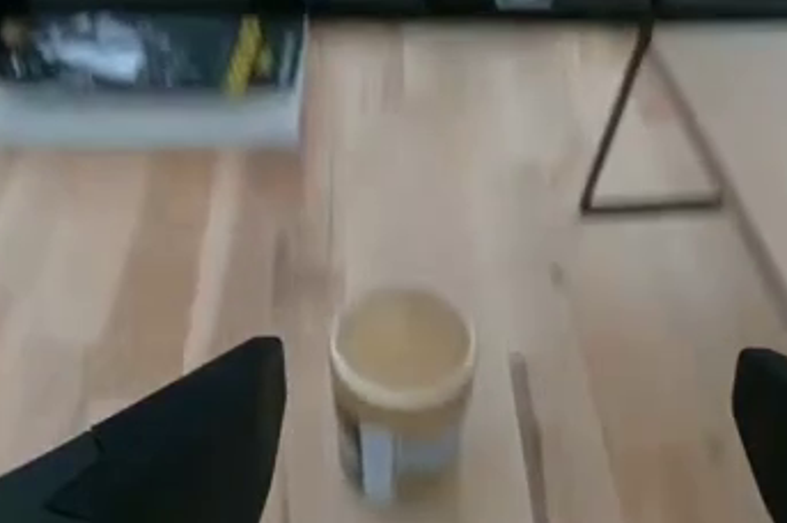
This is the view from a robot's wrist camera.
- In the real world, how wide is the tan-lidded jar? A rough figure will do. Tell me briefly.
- The span of the tan-lidded jar from edge to edge is 5 centimeters.
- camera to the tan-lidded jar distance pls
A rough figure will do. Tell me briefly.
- Seen from the camera, the tan-lidded jar lies at a depth of 29 centimeters.
